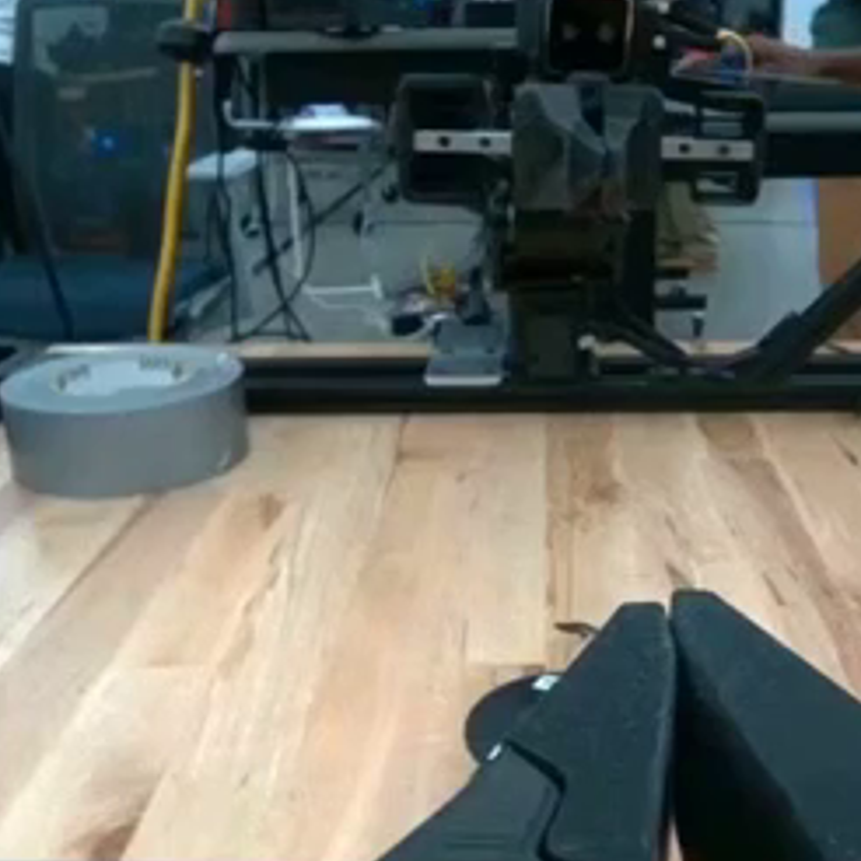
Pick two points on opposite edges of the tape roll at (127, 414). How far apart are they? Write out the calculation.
Physical size: about 13.3 cm
Edge pixels: (8, 436), (244, 406)
Size in pixels = sqrt((244 - 8)^2 + (436 - 406)^2) = 238 px
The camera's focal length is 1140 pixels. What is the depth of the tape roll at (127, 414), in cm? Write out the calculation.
Depth = focal length * physical size / size in pixels = 1140 * 13.3 / 238 = 63.7 cm
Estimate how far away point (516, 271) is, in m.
0.738
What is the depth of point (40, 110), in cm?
205.9
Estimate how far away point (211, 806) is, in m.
0.400
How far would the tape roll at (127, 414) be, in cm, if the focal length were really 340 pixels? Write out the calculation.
Depth = focal length * physical size / size in pixels = 340 * 13.3 / 238 = 19.0 cm
